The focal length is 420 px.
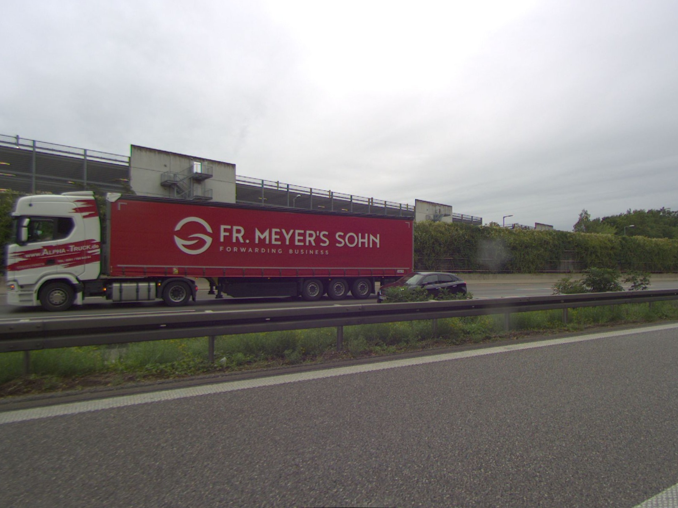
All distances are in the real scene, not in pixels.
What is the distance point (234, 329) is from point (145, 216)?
38.7 feet

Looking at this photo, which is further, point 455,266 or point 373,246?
point 455,266

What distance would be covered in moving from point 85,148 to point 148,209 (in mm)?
40238

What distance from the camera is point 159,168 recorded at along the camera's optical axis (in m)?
53.4

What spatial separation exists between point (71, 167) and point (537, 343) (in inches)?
2254

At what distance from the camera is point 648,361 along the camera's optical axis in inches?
234

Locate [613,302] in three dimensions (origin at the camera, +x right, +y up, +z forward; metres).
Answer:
(7.94, -1.35, 11.81)

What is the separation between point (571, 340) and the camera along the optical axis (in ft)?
24.3

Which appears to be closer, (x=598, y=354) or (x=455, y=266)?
(x=598, y=354)

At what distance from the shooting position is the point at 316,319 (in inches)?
239

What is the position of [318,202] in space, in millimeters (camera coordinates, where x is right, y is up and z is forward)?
(-3520, 8373, 70668)

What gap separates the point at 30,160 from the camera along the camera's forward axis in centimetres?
4480

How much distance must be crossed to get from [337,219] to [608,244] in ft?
132

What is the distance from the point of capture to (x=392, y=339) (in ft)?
24.5

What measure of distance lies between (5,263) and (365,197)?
6197cm

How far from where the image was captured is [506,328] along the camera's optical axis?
8.30 metres

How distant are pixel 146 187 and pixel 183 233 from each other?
40.7m

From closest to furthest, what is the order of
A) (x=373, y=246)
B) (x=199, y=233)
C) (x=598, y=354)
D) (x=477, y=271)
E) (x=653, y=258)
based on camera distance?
1. (x=598, y=354)
2. (x=199, y=233)
3. (x=373, y=246)
4. (x=477, y=271)
5. (x=653, y=258)

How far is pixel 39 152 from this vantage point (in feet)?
149

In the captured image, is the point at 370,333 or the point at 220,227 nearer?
the point at 370,333

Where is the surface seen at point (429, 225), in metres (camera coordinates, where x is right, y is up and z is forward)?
(4.82, 1.43, 22.00)

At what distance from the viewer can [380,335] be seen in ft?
24.6

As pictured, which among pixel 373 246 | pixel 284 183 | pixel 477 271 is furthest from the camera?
pixel 284 183
